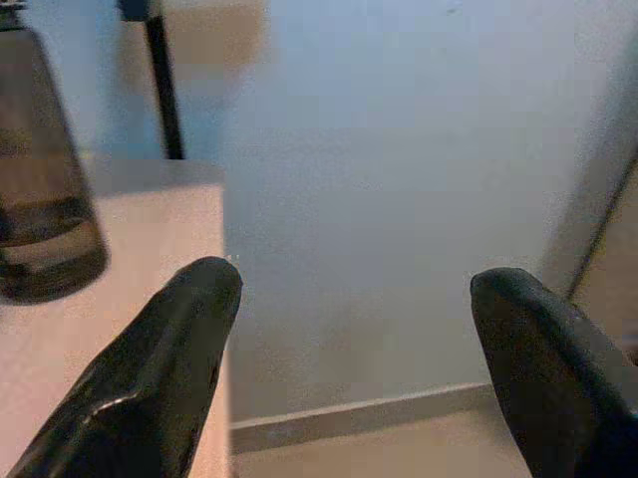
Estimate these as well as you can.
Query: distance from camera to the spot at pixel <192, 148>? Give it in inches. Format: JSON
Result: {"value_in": 19.0}
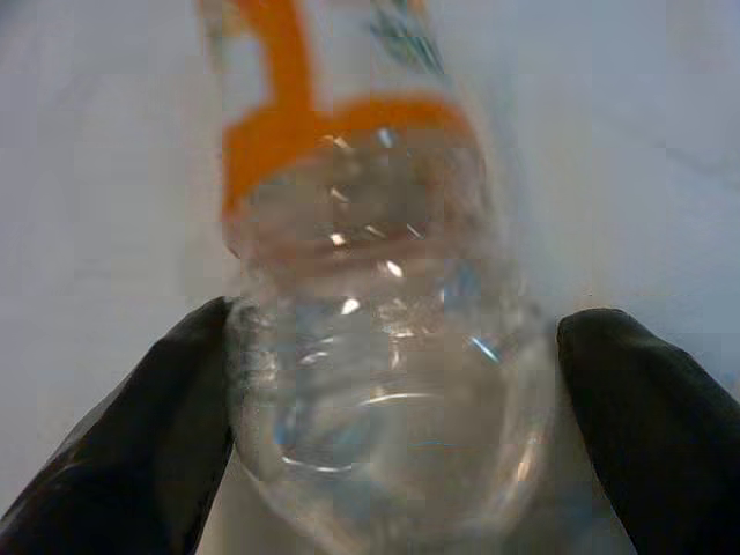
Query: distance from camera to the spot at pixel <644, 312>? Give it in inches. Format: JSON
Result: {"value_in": 3.7}
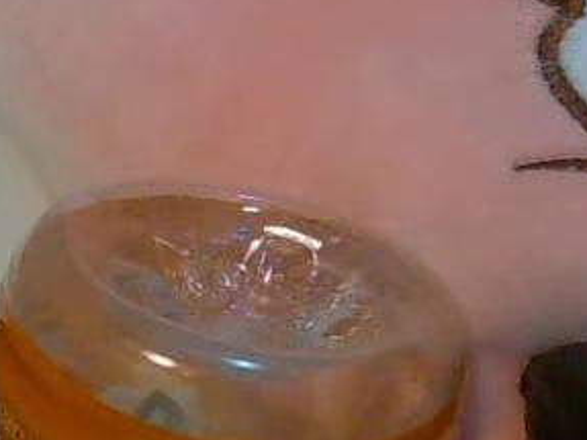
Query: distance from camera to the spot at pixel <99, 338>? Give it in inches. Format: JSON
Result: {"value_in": 3.1}
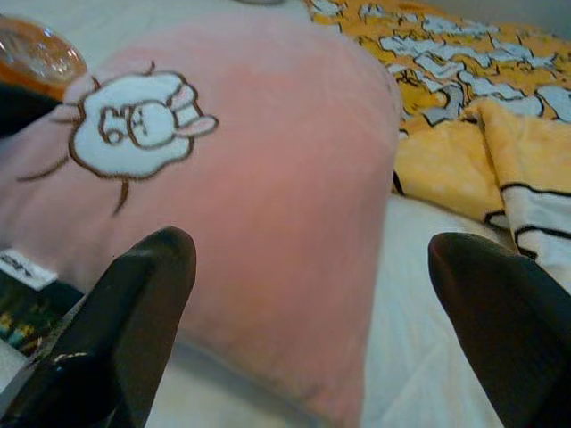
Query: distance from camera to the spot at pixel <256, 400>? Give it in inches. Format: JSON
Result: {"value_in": 8.8}
